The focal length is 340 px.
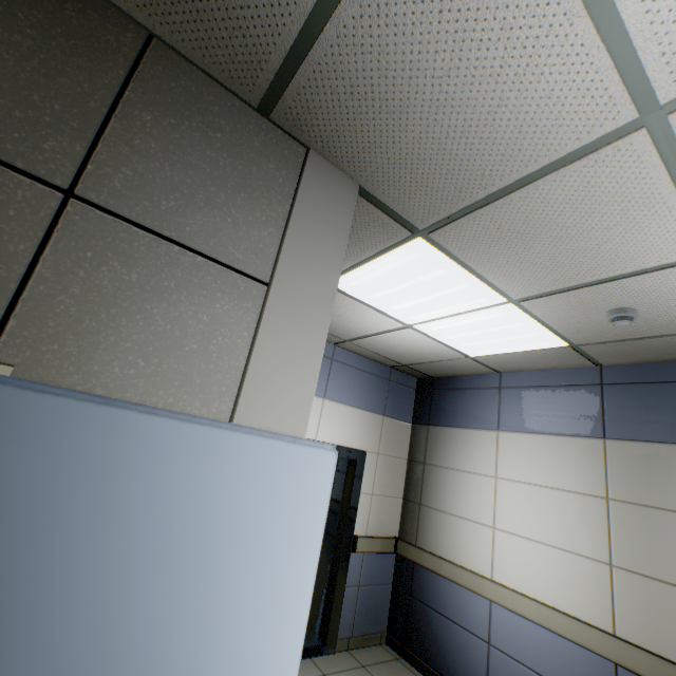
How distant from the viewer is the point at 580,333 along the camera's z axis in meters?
2.69

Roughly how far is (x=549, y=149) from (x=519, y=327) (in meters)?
1.78

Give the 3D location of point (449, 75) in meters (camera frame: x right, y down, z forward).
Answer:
(0.37, -0.88, 1.13)

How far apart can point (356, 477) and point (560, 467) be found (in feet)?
7.12

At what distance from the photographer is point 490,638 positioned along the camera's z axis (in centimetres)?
323

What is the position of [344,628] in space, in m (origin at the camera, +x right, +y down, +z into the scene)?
(0.08, 3.28, 3.81)

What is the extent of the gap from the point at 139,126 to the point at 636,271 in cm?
248

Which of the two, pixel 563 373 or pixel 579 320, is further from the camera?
pixel 563 373

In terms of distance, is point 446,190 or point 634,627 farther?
point 634,627

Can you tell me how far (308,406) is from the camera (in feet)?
4.31

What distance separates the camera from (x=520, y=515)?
3.38 meters

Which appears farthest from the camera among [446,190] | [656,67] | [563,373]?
[563,373]

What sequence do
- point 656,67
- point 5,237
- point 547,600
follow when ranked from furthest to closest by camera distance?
1. point 547,600
2. point 656,67
3. point 5,237

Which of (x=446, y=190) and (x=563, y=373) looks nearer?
(x=446, y=190)

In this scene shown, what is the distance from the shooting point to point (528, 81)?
1.10 meters

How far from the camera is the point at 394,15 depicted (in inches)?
39.5

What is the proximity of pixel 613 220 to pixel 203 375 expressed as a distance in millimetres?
1903

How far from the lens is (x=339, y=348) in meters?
4.34

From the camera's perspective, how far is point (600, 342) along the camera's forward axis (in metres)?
2.81

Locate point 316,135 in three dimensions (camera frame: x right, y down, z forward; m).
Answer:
(-0.09, -0.86, 1.45)

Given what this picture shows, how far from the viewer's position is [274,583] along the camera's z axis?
38.7 inches

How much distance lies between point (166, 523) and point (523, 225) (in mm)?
1923

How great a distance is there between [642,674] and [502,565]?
3.64 ft
